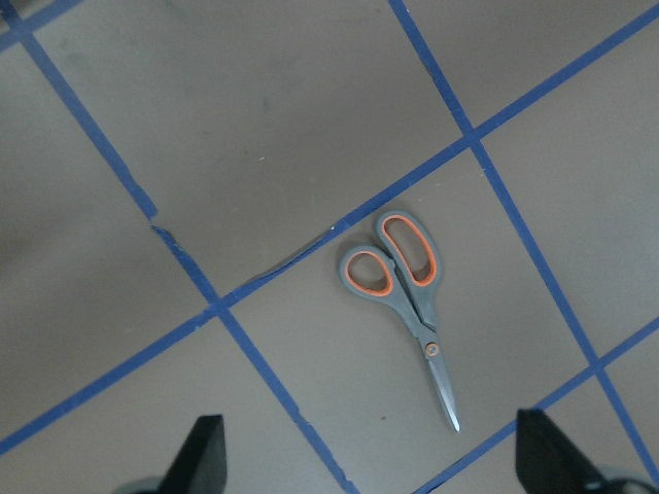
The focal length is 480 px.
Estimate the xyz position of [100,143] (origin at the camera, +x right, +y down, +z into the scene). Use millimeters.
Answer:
(-164, -75, 340)

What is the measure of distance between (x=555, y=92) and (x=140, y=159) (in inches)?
12.82

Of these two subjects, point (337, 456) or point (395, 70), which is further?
point (337, 456)

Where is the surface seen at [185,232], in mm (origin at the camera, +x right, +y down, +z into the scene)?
(-108, -12, 356)

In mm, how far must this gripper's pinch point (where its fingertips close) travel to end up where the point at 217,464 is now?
51

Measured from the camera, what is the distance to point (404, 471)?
0.41 metres

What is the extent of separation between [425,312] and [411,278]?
0.03 m

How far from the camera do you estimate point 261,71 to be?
1.145 feet

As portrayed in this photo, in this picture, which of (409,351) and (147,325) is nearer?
(147,325)

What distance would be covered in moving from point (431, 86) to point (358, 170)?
8.5cm

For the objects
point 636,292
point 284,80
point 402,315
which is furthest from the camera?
point 636,292

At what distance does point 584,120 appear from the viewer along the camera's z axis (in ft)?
1.28

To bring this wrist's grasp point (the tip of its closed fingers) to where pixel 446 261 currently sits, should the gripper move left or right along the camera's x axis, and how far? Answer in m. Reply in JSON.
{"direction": "right", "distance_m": 0.082}

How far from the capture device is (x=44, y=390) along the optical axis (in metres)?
0.36

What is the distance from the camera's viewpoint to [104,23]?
330 mm

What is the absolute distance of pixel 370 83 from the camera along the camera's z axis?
361 mm

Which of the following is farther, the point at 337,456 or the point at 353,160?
the point at 337,456

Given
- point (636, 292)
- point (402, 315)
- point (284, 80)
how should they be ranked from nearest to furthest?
point (284, 80), point (402, 315), point (636, 292)

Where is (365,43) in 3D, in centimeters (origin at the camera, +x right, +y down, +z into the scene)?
(2.6, -15.3, 35.7)

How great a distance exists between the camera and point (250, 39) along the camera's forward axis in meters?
0.34

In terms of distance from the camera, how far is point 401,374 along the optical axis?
0.40 metres

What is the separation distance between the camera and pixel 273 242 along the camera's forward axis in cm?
36.7

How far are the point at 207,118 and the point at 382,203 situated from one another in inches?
5.73

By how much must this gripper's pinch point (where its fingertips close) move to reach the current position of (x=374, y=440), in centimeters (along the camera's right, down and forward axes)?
(2.4, 10.4, 24.2)

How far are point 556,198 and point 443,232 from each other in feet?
0.33

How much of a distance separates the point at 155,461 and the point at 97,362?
9.2 cm

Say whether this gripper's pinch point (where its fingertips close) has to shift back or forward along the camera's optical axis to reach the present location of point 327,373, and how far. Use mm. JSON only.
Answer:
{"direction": "forward", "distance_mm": 228}
